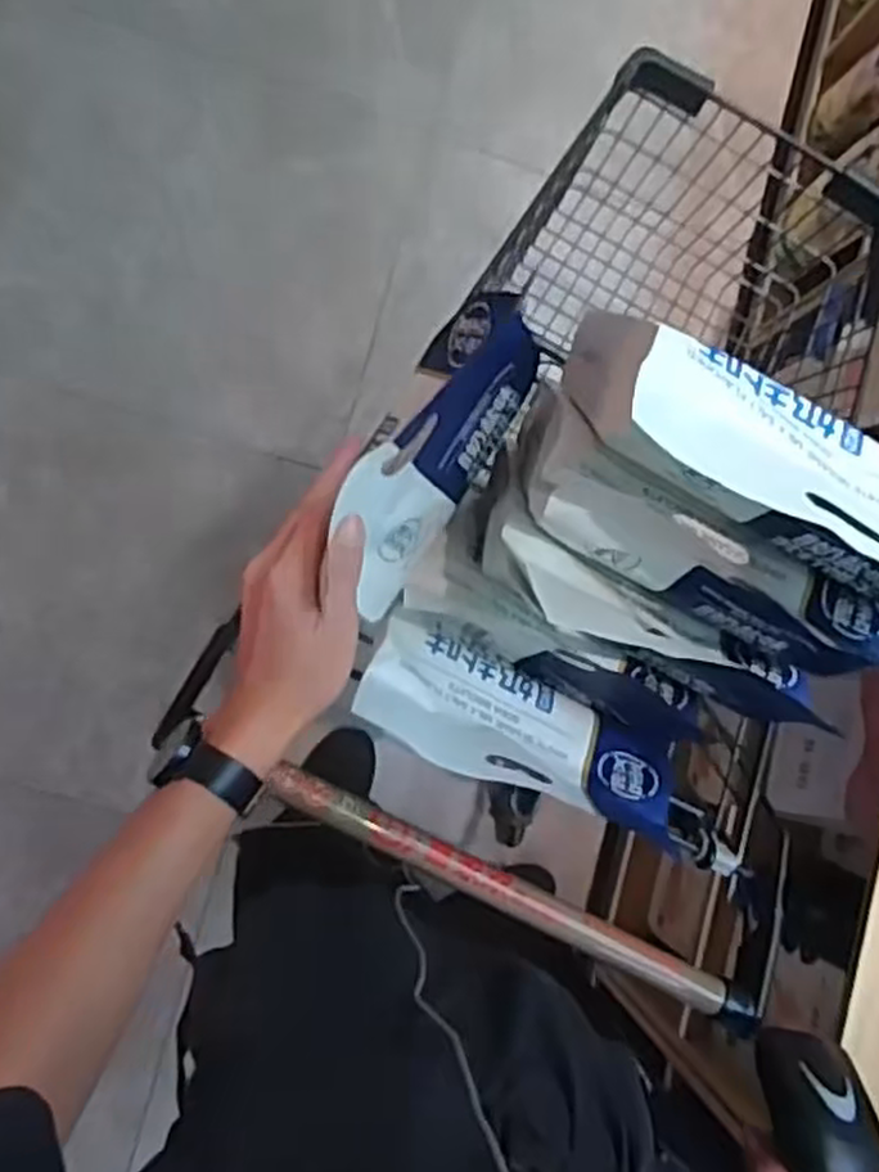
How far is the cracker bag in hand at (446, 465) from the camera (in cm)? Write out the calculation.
Opposite edges: (534, 339), (357, 604)
Actual size: about 18.2 cm
Size in the image = sqrt((534 - 357)^2 + (604 - 339)^2) = 319 px
Focal length: about 930 px
Distance from the camera = focal length * actual size / size in the image = 930 * 18.2 / 319 = 53.1 cm
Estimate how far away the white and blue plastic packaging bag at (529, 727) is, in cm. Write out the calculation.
Opposite edges: (371, 657), (668, 822)
Actual size: about 22.1 cm
Size in the image = sqrt((668 - 371)^2 + (822 - 657)^2) = 340 px
Distance from the camera = focal length * actual size / size in the image = 930 * 22.1 / 340 = 60.5 cm
